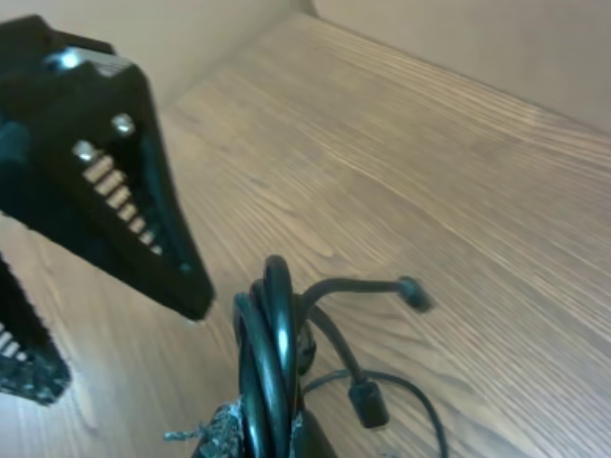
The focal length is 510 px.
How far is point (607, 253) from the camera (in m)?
0.39
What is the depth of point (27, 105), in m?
0.12
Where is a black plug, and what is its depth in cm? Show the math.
Pixel: (363, 393)
Opposite edges: (359, 382), (379, 426)
Size in pixels = sqrt((379 - 359)^2 + (426 - 382)^2) = 48 px
Real size ≈ 3.6 cm
Depth = focal length * real size / size in pixels = 510 * 3.6 / 48 = 38.2 cm
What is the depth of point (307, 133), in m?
0.64
